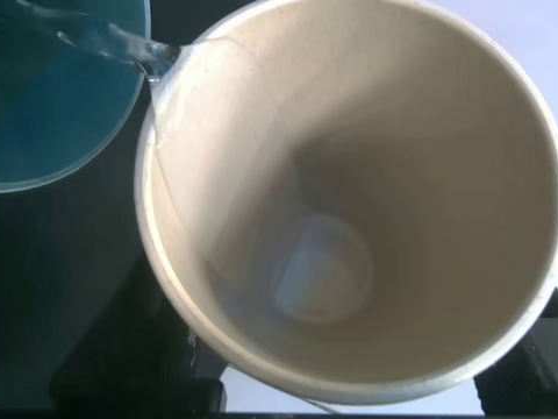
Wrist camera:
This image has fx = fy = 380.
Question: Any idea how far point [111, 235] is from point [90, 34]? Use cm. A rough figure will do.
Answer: In the real scene, point [111, 235] and point [90, 34] are separated by 18 centimetres, point to point.

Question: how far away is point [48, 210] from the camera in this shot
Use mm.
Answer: The z-distance from the camera to point [48, 210] is 225 millimetres.

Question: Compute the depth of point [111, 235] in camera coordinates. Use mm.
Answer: From the viewpoint of this photo, point [111, 235] is 265 millimetres away.

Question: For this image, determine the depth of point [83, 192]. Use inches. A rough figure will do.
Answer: The z-distance from the camera to point [83, 192] is 9 inches.

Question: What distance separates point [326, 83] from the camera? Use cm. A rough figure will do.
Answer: Point [326, 83] has a depth from the camera of 10 centimetres.

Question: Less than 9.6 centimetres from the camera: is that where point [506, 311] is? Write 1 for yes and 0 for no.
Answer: 1

